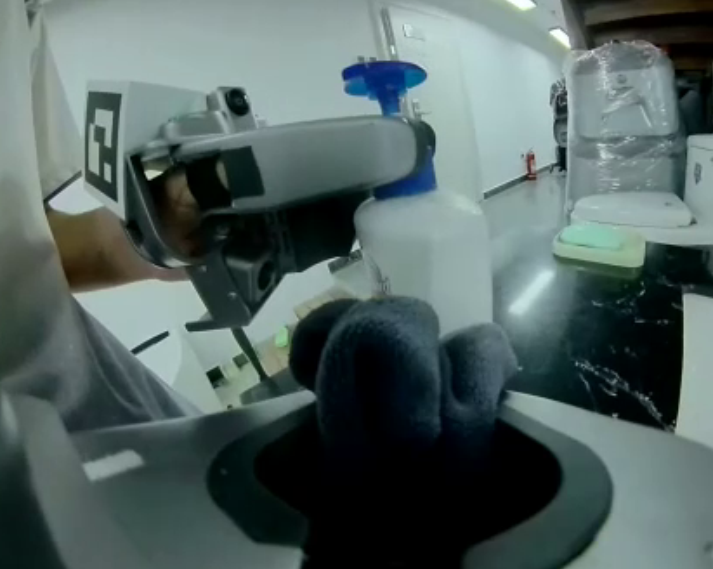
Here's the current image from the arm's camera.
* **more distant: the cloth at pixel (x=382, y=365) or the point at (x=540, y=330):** the point at (x=540, y=330)
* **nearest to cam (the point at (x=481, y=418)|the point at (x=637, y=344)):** the point at (x=481, y=418)
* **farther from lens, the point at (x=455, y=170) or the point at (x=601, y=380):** the point at (x=455, y=170)
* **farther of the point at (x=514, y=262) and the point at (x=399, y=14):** the point at (x=399, y=14)
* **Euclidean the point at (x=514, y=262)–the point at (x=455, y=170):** 93.7 inches
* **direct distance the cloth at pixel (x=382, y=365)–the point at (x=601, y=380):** 7.2 inches
